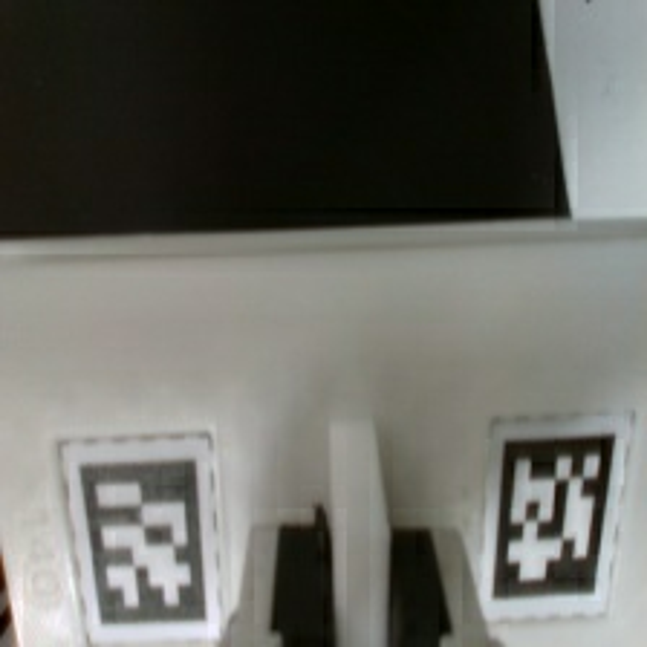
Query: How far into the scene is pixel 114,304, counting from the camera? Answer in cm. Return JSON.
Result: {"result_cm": 7.2}
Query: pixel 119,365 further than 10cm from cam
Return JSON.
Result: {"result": false}
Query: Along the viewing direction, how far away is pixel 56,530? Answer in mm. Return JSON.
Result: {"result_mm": 78}
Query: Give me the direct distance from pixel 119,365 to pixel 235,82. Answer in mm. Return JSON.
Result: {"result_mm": 66}
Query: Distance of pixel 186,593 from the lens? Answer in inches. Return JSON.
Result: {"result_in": 3.2}
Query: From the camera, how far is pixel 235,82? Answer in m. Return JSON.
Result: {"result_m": 0.124}
